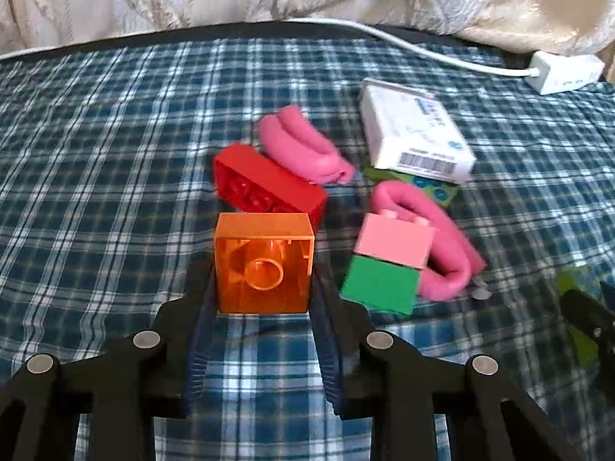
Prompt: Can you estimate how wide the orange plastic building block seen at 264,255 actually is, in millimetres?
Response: Approximately 31 millimetres

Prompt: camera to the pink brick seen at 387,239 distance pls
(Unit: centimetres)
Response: Approximately 14.6 centimetres

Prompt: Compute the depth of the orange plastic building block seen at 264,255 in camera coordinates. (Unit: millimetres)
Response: Approximately 108 millimetres

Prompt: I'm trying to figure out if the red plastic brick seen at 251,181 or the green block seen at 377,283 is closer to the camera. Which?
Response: The green block

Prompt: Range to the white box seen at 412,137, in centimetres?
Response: Approximately 19.8 centimetres

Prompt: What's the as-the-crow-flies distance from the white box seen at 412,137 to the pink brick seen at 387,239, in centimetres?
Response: Approximately 8.1 centimetres

